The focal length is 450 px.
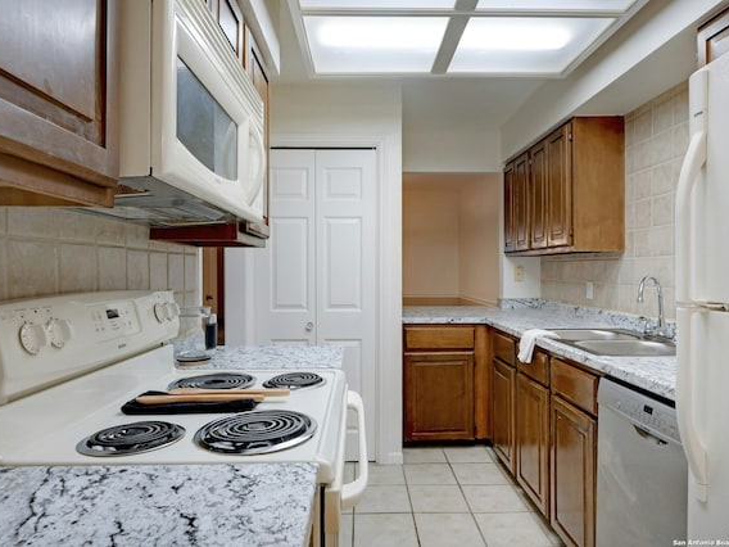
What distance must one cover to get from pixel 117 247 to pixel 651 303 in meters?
2.40

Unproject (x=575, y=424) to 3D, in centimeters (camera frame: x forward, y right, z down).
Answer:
(176, 84, 60)

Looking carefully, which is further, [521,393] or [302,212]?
[302,212]

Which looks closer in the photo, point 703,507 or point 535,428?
point 703,507

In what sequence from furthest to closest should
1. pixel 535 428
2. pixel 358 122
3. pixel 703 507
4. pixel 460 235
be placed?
pixel 460 235 → pixel 358 122 → pixel 535 428 → pixel 703 507

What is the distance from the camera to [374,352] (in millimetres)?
2908

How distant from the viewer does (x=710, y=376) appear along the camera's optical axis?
98 cm

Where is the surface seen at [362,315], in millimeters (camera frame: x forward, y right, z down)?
(2893, -11, 271)

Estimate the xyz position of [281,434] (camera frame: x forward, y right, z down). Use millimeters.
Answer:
(860, -159, 310)

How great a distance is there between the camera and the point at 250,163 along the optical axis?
1273 millimetres

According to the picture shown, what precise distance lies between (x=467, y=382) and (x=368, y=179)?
59.3 inches

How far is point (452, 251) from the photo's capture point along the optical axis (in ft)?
19.4

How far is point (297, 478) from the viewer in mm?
703

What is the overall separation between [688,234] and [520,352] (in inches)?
51.9

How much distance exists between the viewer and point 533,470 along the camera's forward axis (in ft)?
7.16

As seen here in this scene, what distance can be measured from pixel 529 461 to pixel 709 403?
142cm

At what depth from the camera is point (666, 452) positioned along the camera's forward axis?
124cm

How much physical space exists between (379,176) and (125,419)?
218 centimetres

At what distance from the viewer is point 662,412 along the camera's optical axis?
1247 millimetres

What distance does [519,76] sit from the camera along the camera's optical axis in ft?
7.38

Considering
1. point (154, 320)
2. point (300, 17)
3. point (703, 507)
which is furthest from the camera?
point (300, 17)

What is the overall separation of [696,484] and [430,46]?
73.6 inches

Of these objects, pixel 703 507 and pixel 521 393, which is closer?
pixel 703 507
